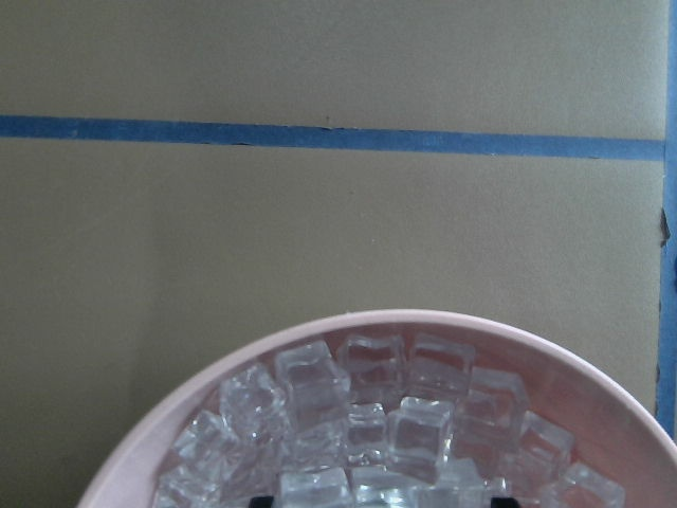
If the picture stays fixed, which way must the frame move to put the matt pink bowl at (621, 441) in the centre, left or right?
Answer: right
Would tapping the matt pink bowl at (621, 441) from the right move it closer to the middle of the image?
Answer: yes
